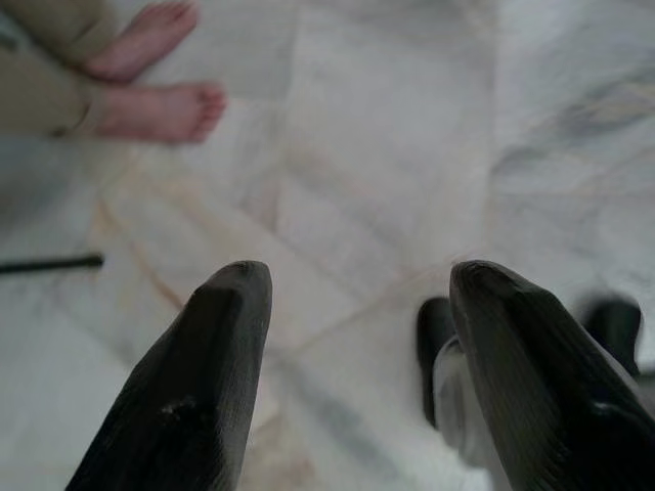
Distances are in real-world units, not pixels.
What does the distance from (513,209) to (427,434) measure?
0.372 metres

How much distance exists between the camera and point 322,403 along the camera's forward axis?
0.648m

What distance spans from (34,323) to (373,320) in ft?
2.268

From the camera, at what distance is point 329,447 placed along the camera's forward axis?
0.642 meters

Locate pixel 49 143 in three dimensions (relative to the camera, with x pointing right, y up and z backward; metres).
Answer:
(-0.583, 0.204, -0.855)

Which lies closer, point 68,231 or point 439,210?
point 439,210

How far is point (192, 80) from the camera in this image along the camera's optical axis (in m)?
0.746

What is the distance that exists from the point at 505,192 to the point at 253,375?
64.4 cm

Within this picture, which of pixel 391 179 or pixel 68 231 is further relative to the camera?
pixel 68 231

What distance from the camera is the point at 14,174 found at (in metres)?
0.863

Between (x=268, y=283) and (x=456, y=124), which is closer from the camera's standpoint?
(x=268, y=283)

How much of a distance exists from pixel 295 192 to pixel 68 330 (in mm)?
544

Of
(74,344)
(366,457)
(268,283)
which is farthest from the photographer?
(74,344)

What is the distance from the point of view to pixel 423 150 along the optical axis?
667 millimetres

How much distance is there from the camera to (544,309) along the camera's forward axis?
0.232 feet

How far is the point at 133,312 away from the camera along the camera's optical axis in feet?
2.498

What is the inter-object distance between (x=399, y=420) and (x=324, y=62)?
594 mm

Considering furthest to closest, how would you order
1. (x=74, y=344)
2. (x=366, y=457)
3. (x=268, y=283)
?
(x=74, y=344) → (x=366, y=457) → (x=268, y=283)

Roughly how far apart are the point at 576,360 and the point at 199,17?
2.812 feet

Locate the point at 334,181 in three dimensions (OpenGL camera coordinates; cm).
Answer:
(0.5, 9.9, -67.8)

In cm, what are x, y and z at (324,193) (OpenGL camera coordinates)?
(-1.0, 7.9, -67.8)

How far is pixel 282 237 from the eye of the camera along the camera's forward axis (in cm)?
67.8

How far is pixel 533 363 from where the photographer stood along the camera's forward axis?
64 millimetres
